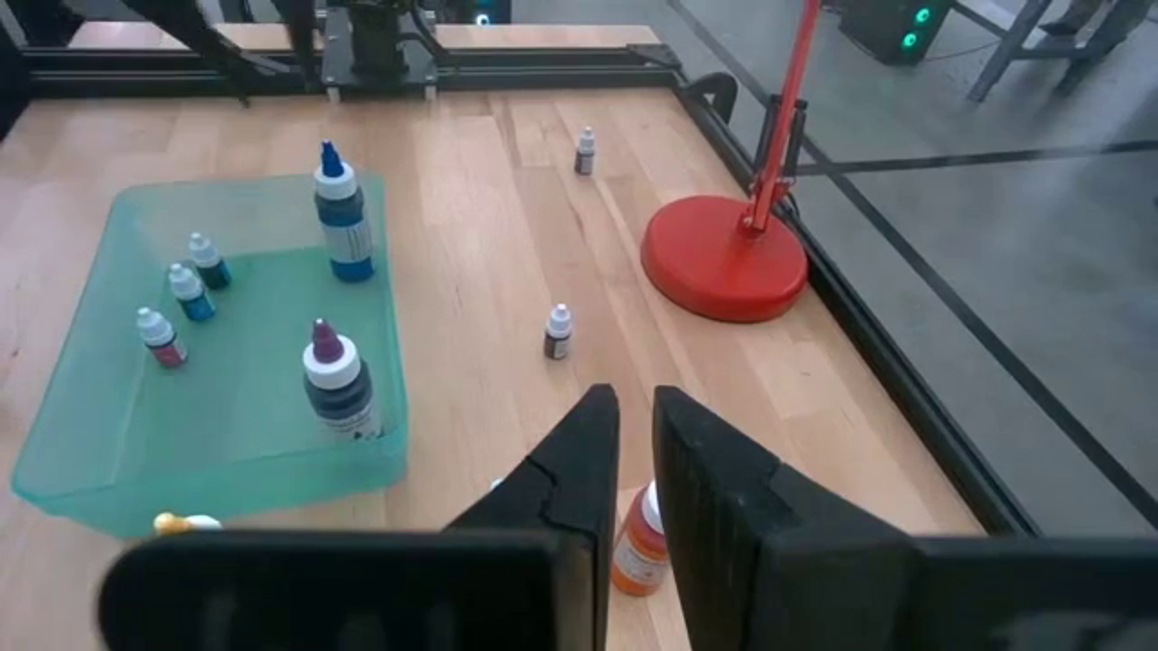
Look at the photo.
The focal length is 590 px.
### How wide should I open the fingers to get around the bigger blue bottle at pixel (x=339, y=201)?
Around 3.2 cm

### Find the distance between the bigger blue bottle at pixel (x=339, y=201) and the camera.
Around 41.9 cm

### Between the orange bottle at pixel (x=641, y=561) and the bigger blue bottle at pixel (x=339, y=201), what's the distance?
Around 31.3 cm

